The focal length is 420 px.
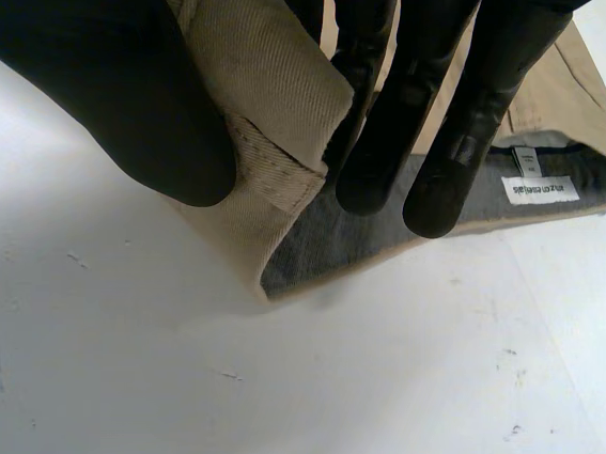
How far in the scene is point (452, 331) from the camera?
0.19 meters

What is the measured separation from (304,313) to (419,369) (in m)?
0.06

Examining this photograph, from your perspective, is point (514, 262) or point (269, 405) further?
point (514, 262)

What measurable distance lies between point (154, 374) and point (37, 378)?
0.103 ft

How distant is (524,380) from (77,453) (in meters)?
0.19

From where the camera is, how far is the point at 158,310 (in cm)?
13.7

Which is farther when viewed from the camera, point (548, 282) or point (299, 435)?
point (548, 282)

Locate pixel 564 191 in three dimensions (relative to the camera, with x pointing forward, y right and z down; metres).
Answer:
(0.258, 0.162, -0.022)

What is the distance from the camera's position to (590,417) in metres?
0.21

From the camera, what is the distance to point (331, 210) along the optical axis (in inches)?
6.96

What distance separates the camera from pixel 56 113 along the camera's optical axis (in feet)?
0.47

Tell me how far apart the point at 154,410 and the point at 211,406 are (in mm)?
17

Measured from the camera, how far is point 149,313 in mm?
135

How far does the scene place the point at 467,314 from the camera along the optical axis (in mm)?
198

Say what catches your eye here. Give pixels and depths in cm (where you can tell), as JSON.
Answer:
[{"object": "tan shorts", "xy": [268, 100]}, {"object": "white label", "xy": [539, 189], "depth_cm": 24.9}]

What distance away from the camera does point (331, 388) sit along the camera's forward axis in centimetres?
15.5

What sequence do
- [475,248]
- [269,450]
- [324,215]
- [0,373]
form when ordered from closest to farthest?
[0,373] → [269,450] → [324,215] → [475,248]

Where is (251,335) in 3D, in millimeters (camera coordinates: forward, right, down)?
(148, -18, 38)
